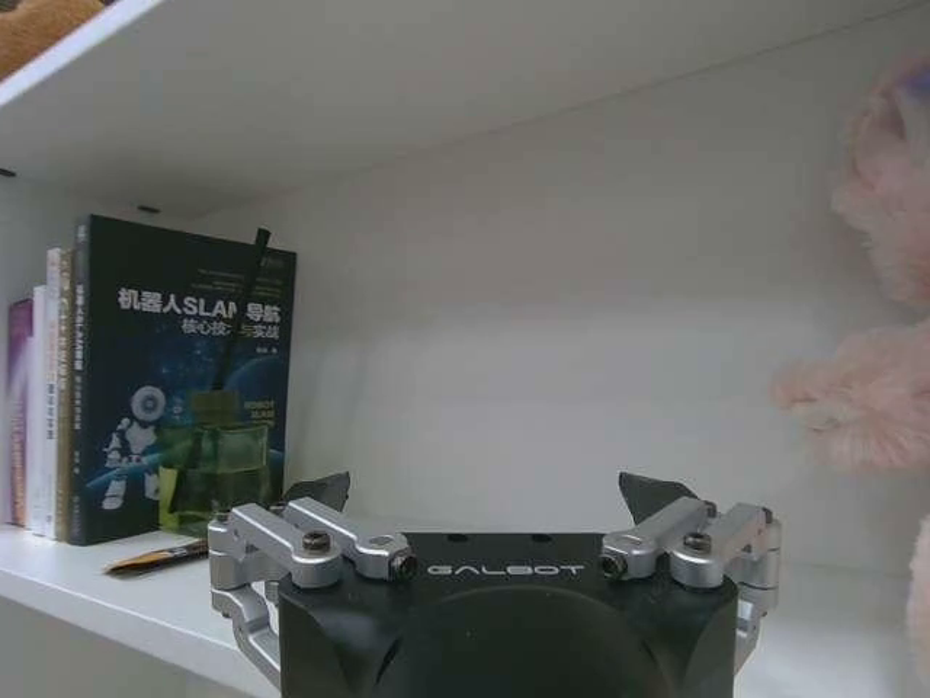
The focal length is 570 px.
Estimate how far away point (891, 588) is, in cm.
29.7
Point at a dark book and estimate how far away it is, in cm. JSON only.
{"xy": [156, 290], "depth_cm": 47.7}
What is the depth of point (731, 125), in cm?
36.9
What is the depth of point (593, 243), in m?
0.416
